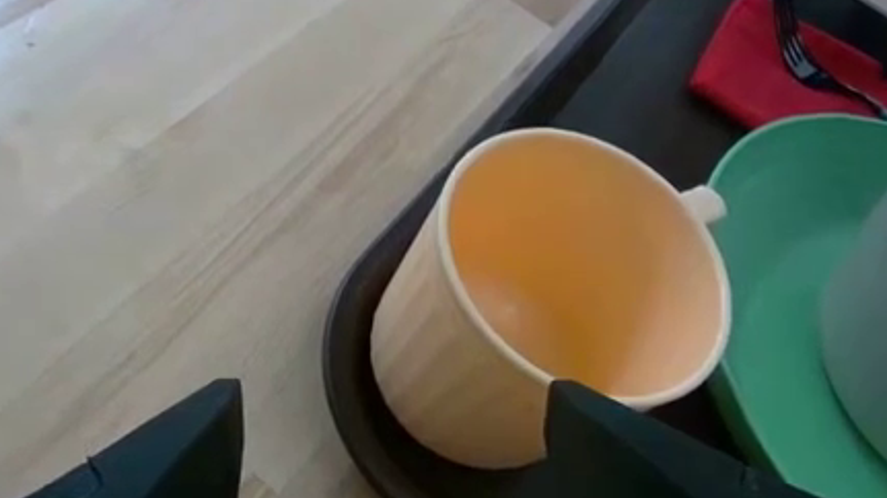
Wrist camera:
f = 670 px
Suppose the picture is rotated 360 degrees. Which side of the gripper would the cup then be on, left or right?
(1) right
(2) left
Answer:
1
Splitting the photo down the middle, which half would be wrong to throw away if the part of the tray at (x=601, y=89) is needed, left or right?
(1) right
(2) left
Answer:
1
